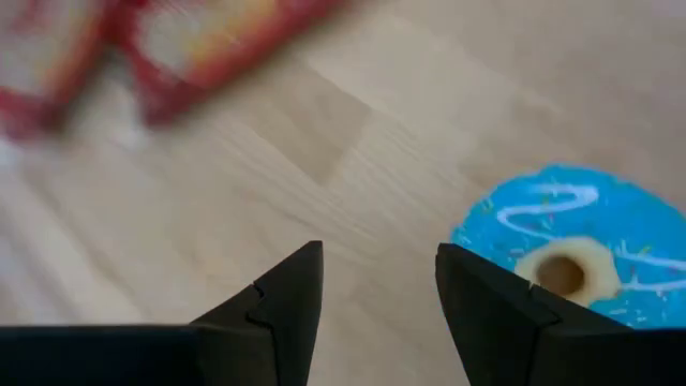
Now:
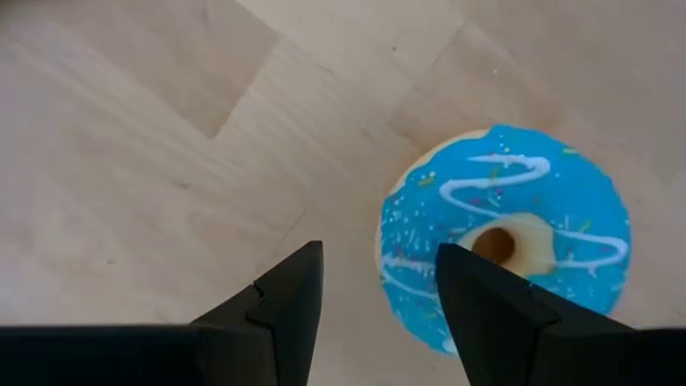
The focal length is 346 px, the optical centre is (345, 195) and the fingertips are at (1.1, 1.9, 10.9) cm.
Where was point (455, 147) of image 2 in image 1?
[511, 183]
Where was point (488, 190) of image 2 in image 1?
[540, 215]
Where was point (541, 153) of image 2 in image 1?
[589, 183]
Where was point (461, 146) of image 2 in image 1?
[517, 181]
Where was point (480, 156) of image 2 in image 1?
[531, 187]
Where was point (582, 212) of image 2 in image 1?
[639, 237]
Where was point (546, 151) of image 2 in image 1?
[593, 181]
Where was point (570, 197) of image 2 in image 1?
[624, 222]
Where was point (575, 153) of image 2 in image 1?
[626, 184]
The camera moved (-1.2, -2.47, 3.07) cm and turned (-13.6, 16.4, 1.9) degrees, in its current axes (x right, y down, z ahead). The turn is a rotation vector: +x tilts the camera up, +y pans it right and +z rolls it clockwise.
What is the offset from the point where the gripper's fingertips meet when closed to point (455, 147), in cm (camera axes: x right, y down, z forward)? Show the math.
In image 1: (511, 183)
Lens distortion: small
Without the rotation = (511, 183) rotated by (13.6, -16.4, -1.9) degrees = (403, 99)
Parallax in x = 403 - 455 = -52 px
Pixels from centre = 403 - 345 = 58 px
Depth = (focal length · move right - pixels from centre · move ahead) / parallax = (346 · (-1.2) - 58 · 3.07) / (-52) = (-415.2 - 178.06) / (-52) = -593.26 / (-52) = 11.4 cm
Right of the camera = (x - centre x) · depth / focal length = (455 - 345) · 11.4 / 346 = 3.6 cm
Down from the camera = (y - centre y) · depth / focal length = (147 - 195) · 11.4 / 346 = -1.6 cm
Offset = (right, down, depth) - fingertips = (3.6, -1.6, 11.4) - (1.1, 1.9, 10.9) = (2.5, -3.5, 0.5) cm
Between the fingers? no
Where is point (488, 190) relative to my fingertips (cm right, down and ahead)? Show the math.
In image 1: (540, 215)
Lens distortion: small
Without the rotation = (540, 215) rotated by (13.6, -16.4, -1.9) degrees = (426, 130)
Parallax in x = 426 - 488 = -62 px
Pixels from centre = 426 - 345 = 81 px
Depth = (focal length · move right - pixels from centre · move ahead) / parallax = (346 · (-1.2) - 81 · 3.07) / (-62) = (-415.2 - 248.67) / (-62) = -663.87 / (-62) = 10.7 cm
Right of the camera = (x - centre x) · depth / focal length = (488 - 345) · 10.7 / 346 = 4.4 cm
Down from the camera = (y - centre y) · depth / focal length = (190 - 195) · 10.7 / 346 = -0.2 cm
Offset = (right, down, depth) - fingertips = (4.4, -0.2, 10.7) - (1.1, 1.9, 10.9) = (3.3, -2.1, -0.2) cm
Between the fingers? no
